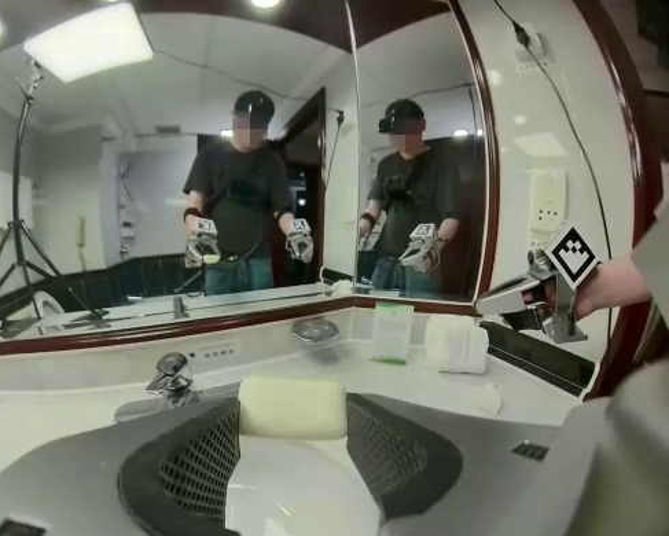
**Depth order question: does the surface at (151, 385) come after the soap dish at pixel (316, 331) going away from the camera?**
No

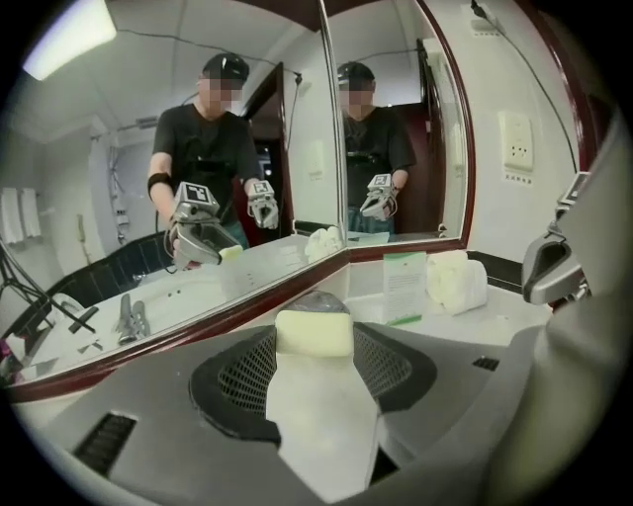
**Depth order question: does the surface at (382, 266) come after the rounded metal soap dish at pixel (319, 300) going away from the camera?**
Yes

